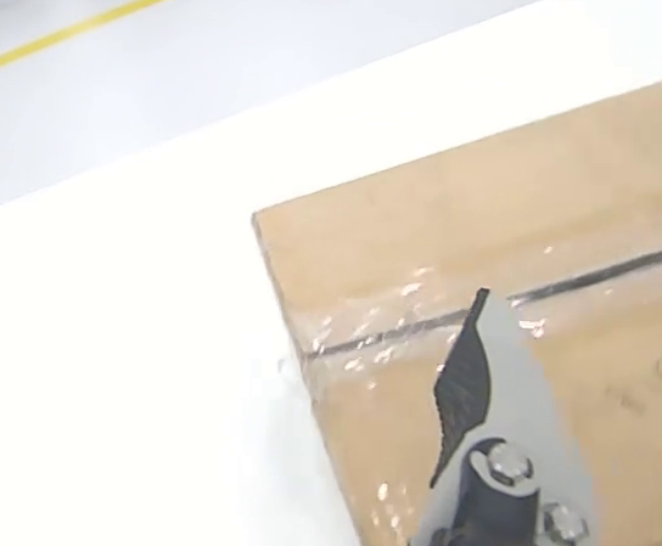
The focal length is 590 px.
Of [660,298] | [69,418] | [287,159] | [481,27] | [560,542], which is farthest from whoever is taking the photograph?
[481,27]

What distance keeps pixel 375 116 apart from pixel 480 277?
384mm

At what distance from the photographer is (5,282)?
22.75 inches

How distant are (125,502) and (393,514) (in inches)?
10.09

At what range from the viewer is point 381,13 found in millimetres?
1964

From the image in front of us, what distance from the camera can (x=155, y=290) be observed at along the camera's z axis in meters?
0.557

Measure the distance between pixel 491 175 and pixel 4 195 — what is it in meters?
1.643

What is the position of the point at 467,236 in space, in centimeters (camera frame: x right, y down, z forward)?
(7.6, -2.1, 35.8)

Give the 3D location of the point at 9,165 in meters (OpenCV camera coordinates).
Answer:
(-1.018, -0.349, 1.695)

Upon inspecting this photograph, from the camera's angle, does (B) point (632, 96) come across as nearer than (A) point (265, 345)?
Yes

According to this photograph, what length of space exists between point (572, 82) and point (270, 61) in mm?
1360

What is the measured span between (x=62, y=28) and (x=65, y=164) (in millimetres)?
907

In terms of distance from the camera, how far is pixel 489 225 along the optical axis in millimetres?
360

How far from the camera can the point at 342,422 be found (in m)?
0.288

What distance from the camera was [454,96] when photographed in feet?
2.252

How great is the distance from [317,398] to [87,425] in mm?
272

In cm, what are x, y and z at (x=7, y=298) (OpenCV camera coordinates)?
(-33.9, 2.8, 56.3)

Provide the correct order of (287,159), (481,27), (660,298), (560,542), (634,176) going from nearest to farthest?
(560,542), (660,298), (634,176), (287,159), (481,27)

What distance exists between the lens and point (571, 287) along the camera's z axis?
326mm

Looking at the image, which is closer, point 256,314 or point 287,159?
point 256,314

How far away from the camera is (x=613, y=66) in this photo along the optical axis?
2.261 feet

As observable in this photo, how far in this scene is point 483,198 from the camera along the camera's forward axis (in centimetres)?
37.3
